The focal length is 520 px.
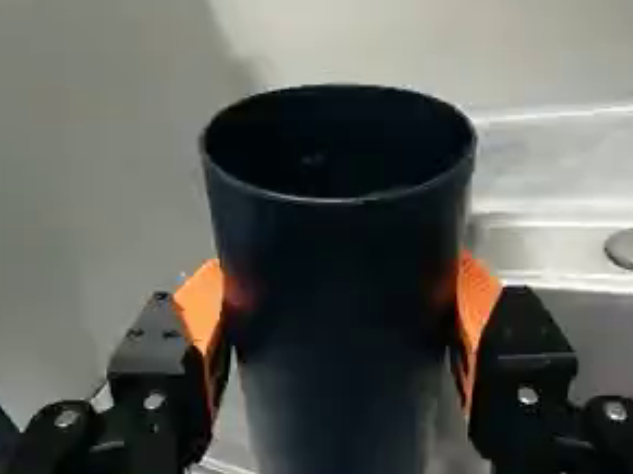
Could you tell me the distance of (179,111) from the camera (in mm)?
481

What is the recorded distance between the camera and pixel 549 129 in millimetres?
470

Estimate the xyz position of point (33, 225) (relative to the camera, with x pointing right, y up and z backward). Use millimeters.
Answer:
(-198, 10, -374)

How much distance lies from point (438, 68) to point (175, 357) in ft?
1.492

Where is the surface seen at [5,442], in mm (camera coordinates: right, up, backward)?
(-208, -136, -373)

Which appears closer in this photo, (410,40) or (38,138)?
(38,138)

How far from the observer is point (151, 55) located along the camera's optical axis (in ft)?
1.472

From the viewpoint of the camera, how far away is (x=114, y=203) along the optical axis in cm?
42.9

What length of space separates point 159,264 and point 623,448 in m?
0.417

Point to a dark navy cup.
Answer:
(336, 351)

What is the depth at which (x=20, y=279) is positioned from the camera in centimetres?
37.0

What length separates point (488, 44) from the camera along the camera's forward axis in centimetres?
47.2

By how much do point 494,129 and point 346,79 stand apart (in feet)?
0.563

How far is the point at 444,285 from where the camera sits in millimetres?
124

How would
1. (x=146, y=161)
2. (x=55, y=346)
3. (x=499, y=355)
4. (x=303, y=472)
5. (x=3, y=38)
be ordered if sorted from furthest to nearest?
(x=146, y=161) > (x=55, y=346) > (x=3, y=38) > (x=303, y=472) > (x=499, y=355)

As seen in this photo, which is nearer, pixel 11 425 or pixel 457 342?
pixel 457 342

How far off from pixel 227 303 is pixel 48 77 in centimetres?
31.7

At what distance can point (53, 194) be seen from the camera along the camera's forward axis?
0.384 metres
